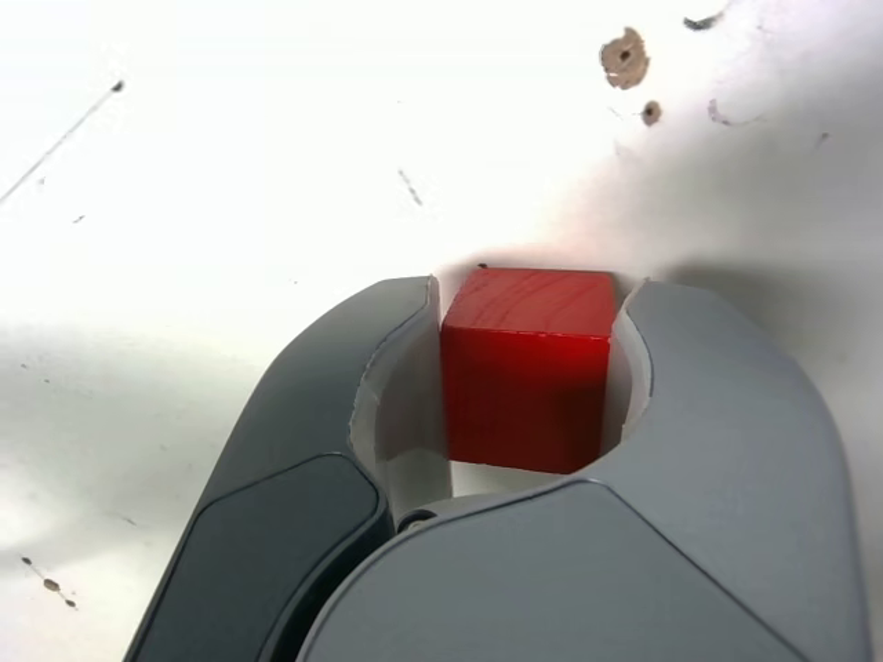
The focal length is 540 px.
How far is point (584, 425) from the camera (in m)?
0.12
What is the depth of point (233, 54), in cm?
15.1
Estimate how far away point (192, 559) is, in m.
0.07
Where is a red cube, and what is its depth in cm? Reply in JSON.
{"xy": [526, 331], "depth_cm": 11.8}
